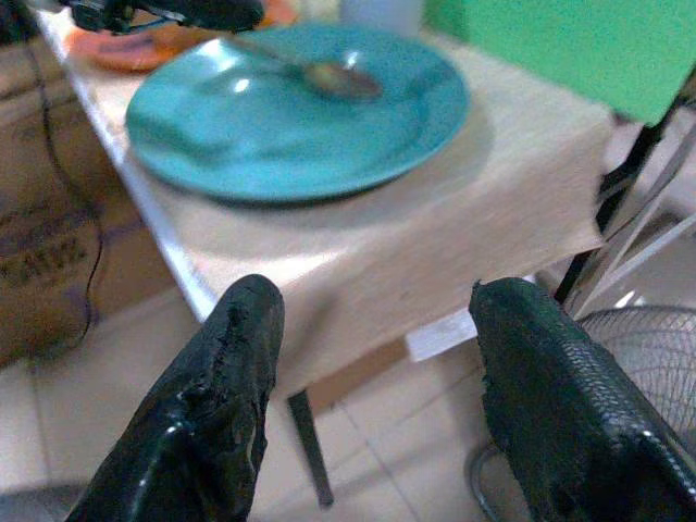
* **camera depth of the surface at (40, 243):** 83 centimetres
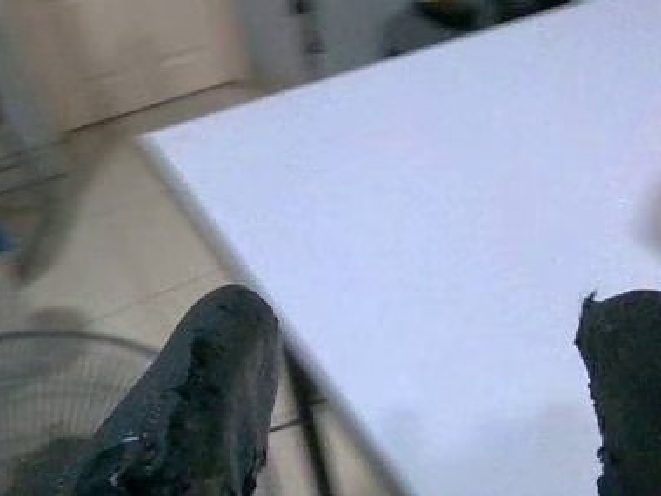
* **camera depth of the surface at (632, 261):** 31 centimetres
